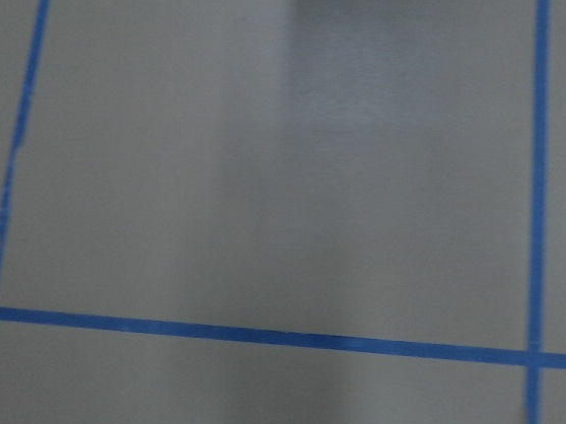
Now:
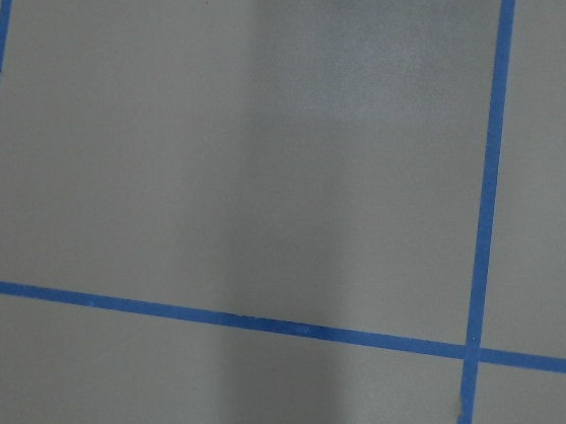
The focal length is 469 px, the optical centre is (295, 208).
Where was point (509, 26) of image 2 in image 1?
[544, 31]
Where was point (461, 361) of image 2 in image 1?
[522, 368]
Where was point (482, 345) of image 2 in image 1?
[544, 350]
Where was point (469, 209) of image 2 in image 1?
[519, 211]
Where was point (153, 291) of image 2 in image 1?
[194, 311]
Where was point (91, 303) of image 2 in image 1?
[128, 327]
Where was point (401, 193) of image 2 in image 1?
[449, 197]
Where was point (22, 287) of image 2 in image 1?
[53, 313]
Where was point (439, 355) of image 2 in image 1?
[501, 364]
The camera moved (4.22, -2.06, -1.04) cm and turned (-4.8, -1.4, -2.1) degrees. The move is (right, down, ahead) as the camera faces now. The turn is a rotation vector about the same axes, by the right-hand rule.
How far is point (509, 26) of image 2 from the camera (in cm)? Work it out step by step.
Match in image 1: (544, 31)
Lens distortion: small
Corrected for the turn = (544, 31) rotated by (4.8, 1.4, 2.1) degrees = (576, -8)
Disparity in x = 576 − 509 = 67 px
Pixels from centre = 576 − 295 = 281 px
Depth = (focal length × move right − pixels from centre × move ahead) ÷ disparity = (469 × 4.22 − 281 × (-1.04)) ÷ 67 = (1979.18 − (-292.24)) ÷ 67 = 2271.42 ÷ 67 = 33.9 cm
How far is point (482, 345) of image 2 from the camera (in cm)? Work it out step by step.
Match in image 1: (544, 350)
Lens distortion: small
Corrected for the turn = (544, 350) rotated by (4.8, 1.4, 2.1) degrees = (548, 319)
Disparity in x = 548 − 482 = 66 px
Pixels from centre = 548 − 295 = 253 px
Depth = (focal length × move right − pixels from centre × move ahead) ÷ disparity = (469 × 4.22 − 253 × (-1.04)) ÷ 66 = (1979.18 − (-263.12)) ÷ 66 = 2242.3 ÷ 66 = 34.0 cm
